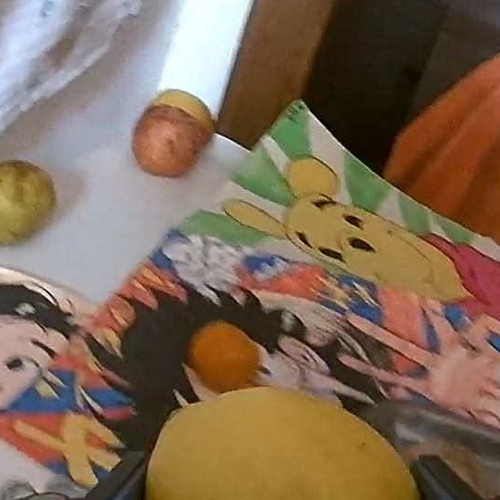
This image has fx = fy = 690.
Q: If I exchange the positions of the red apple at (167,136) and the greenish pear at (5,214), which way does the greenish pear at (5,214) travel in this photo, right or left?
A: right
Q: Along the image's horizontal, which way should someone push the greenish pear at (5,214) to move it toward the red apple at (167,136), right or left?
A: right
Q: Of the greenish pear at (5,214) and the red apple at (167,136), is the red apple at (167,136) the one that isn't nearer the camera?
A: yes
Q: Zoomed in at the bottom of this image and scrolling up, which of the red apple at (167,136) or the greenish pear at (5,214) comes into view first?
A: the greenish pear
